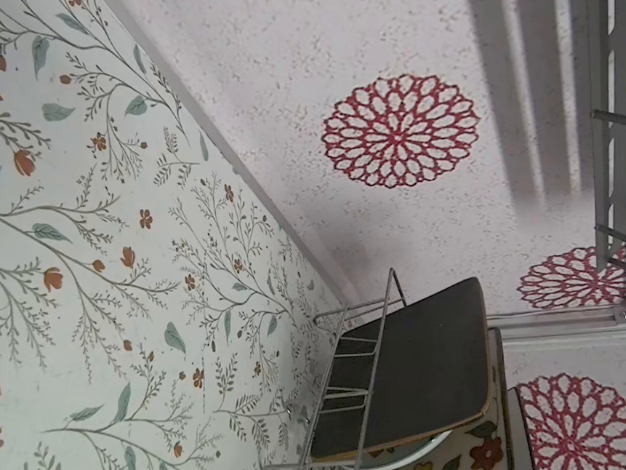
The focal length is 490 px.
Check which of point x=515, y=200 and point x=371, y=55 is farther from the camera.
Point x=515, y=200.
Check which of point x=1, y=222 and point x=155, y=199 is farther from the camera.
Point x=155, y=199.
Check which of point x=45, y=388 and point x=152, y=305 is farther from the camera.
Point x=152, y=305.
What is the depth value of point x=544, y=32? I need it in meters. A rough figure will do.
0.48 m.
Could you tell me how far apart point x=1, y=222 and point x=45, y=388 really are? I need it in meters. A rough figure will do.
0.10 m.
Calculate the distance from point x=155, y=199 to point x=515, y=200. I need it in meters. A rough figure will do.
0.46 m.
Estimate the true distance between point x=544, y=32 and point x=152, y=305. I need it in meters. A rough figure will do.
0.42 m.
